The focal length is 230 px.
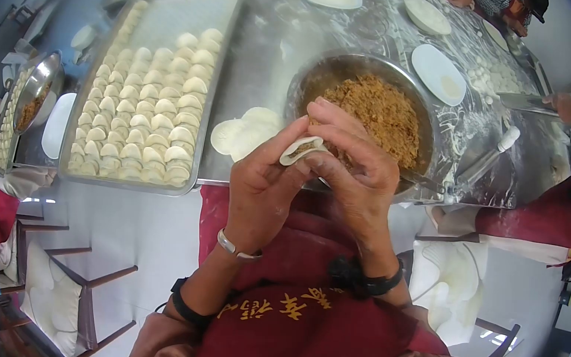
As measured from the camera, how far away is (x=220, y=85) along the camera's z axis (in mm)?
406

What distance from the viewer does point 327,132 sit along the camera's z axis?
20.2 centimetres

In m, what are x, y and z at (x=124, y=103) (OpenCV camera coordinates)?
(-0.336, -0.162, 0.375)

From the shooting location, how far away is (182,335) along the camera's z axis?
0.209 metres

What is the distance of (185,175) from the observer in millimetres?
374

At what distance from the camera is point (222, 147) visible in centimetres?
39.9

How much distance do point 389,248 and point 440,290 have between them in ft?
1.532

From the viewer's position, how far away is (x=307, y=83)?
371 millimetres

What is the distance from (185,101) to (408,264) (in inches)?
28.64

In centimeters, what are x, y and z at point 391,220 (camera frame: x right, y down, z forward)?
(59.5, 23.1, 117.0)

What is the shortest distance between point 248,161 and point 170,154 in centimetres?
24.0

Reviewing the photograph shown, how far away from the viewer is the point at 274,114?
1.360ft

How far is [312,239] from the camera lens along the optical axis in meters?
0.387

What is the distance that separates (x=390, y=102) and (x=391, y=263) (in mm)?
261

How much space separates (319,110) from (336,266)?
203mm

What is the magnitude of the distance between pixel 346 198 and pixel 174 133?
12.91 inches

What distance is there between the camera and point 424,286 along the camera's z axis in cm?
48.9

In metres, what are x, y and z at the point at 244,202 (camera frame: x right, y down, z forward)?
(-0.036, 0.021, 0.202)
